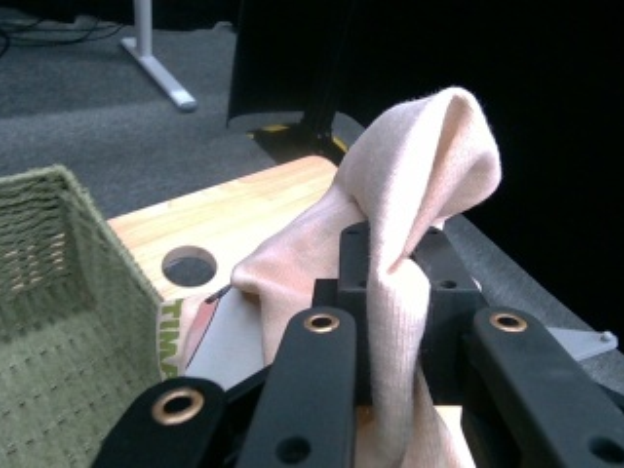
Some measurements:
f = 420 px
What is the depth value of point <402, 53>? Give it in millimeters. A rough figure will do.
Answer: That's 1336mm.
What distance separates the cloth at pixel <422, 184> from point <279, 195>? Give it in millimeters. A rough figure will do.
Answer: It's about 426mm.
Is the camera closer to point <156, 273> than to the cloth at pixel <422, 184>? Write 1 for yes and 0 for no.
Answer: 0
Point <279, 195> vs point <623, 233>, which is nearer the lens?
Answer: Closer: point <279, 195>
